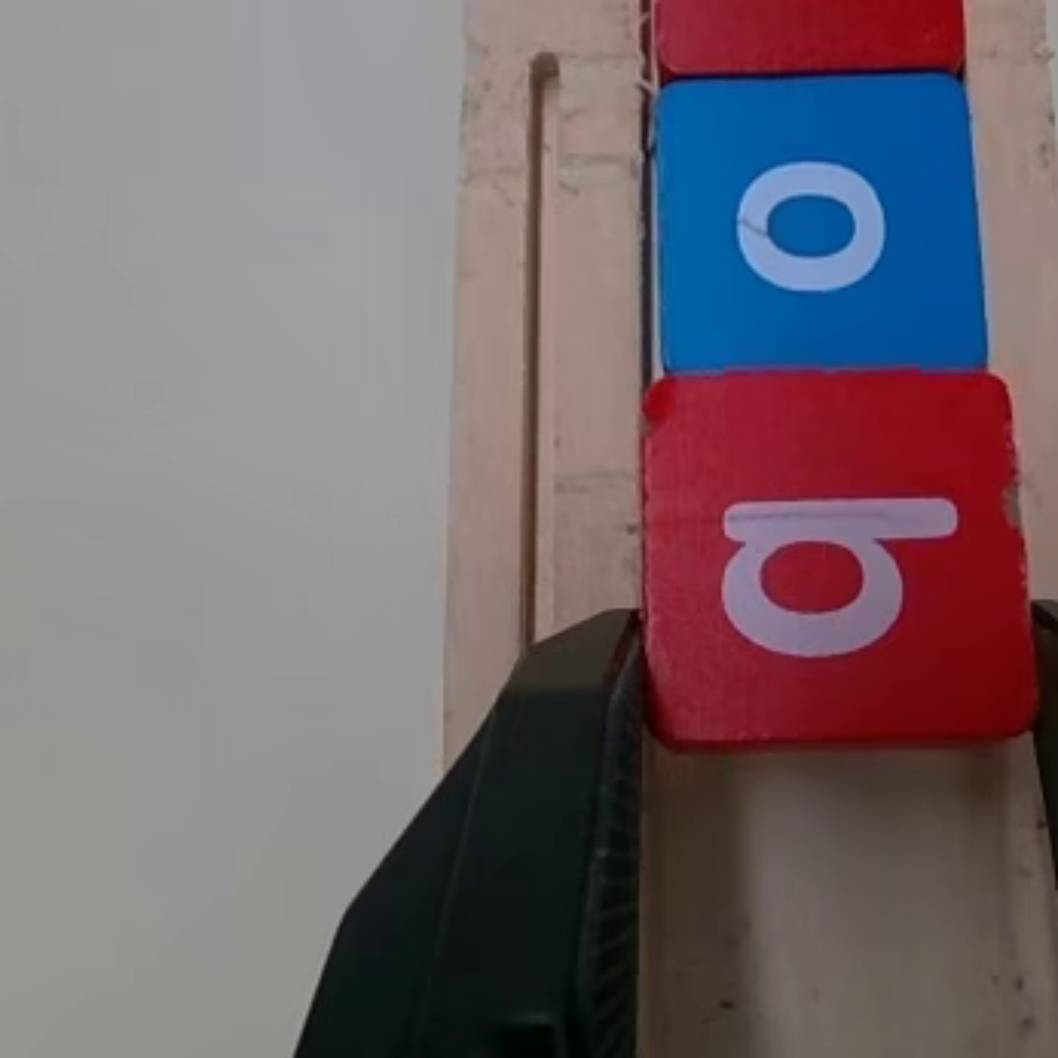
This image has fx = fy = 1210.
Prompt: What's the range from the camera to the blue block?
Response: Somewhere near 0.109 m.

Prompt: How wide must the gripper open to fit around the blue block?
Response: My estimate is 0.028 m.

